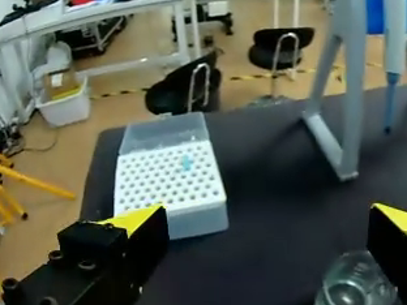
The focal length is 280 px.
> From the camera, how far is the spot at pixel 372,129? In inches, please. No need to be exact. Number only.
17
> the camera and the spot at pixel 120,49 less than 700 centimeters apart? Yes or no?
yes
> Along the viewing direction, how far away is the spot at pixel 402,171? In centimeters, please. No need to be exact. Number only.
35
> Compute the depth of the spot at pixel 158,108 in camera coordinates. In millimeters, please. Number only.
1288
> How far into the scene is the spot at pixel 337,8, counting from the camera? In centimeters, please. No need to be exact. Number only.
28
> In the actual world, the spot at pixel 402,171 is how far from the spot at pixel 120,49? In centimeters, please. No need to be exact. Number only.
309
